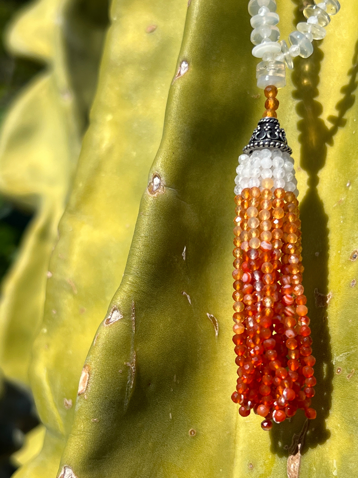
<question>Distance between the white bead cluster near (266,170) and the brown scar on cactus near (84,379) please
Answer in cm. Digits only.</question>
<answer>6.9</answer>
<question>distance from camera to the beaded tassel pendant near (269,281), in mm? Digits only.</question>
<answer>182</answer>
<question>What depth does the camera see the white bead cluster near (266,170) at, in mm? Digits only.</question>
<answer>184</answer>
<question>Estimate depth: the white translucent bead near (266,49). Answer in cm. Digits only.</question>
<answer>18.9</answer>
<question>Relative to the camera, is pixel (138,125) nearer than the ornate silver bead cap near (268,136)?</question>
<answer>Nope</answer>
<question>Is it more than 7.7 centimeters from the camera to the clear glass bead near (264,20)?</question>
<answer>Yep</answer>
